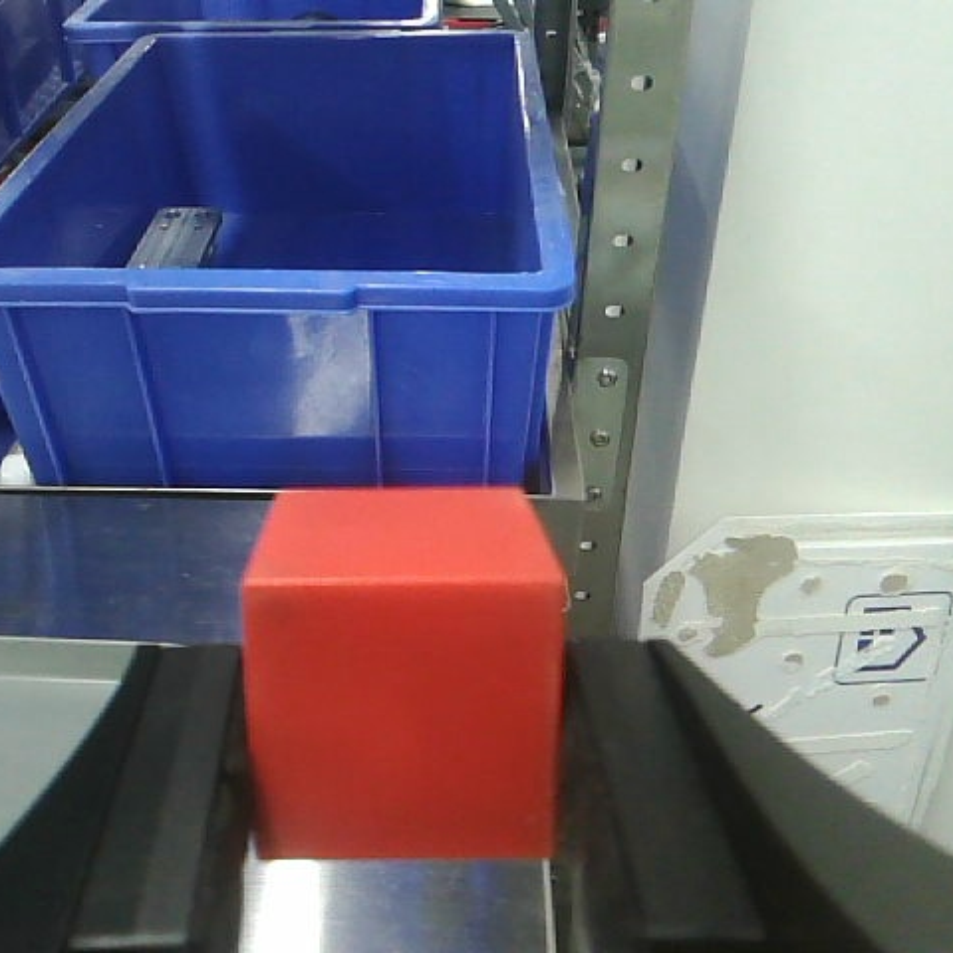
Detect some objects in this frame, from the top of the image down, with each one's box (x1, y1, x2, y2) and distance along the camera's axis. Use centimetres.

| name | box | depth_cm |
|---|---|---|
| gray metallic object | [570, 0, 749, 637] | 63.7 |
| gray metallic object | [127, 206, 222, 268] | 82.7 |

